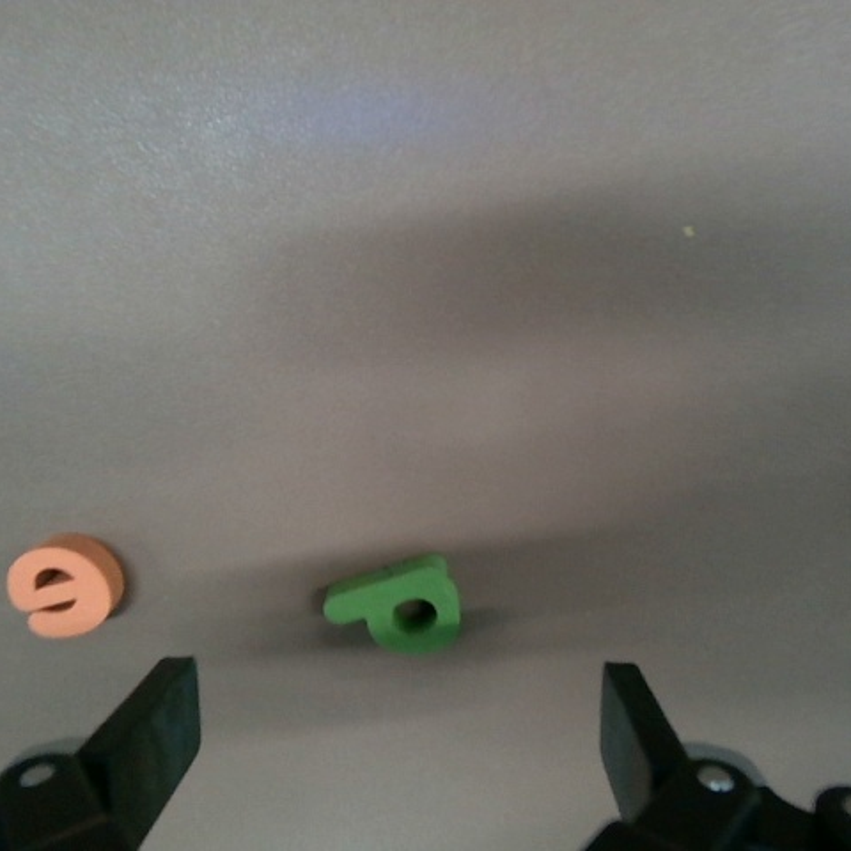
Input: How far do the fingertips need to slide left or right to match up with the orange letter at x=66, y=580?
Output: Close to 8.6 centimetres left.
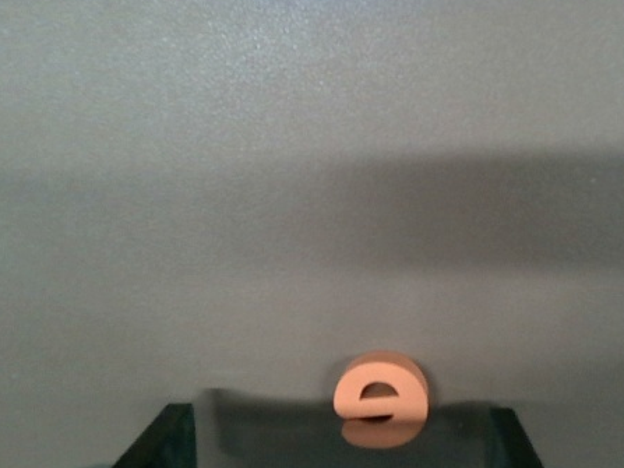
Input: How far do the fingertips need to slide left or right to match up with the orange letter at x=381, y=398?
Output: Close to 1.1 centimetres right.
